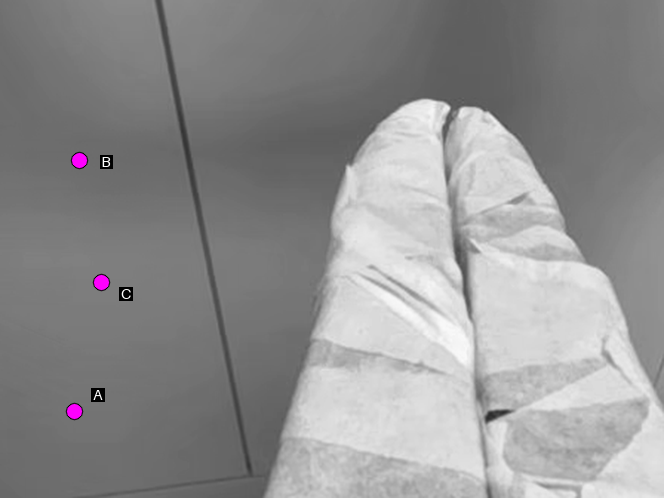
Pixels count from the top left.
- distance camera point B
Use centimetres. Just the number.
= 67.3
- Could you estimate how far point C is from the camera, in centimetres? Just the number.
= 77.0
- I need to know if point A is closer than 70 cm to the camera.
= Nope
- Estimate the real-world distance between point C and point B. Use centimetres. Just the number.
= 13.1
